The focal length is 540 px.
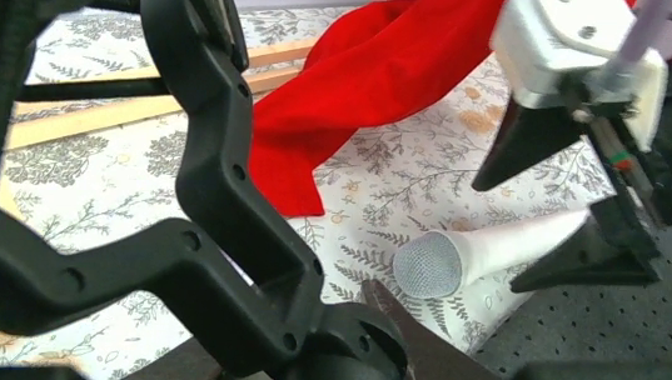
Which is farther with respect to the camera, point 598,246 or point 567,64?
point 598,246

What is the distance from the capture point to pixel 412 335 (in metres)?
0.099

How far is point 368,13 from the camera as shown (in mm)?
518

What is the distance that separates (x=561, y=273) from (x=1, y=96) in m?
0.276

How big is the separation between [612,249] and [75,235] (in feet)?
1.036

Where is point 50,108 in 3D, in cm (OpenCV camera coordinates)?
(-21.3, -6.1, 40.0)

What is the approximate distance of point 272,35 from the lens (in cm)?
58.7

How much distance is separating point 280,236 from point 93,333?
0.253m

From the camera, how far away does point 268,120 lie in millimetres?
424

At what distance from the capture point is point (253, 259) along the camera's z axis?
105mm

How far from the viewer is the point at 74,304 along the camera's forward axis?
0.068 m

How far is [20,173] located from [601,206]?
365 mm

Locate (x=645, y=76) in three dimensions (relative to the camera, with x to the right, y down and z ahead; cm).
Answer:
(11.0, -4.0, 19.4)

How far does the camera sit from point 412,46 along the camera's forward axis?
16.97 inches

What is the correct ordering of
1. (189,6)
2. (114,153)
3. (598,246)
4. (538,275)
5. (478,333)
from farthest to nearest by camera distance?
(114,153)
(478,333)
(538,275)
(598,246)
(189,6)

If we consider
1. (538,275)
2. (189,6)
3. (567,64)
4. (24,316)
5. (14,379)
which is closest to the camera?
(14,379)

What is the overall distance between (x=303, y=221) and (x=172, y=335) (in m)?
0.133

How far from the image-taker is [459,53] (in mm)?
386

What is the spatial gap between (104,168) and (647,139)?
346 millimetres

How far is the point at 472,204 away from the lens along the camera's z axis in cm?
47.7

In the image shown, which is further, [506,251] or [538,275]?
[506,251]

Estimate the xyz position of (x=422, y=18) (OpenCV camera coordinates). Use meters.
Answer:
(0.070, -0.140, 0.446)

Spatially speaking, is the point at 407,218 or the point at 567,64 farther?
the point at 407,218
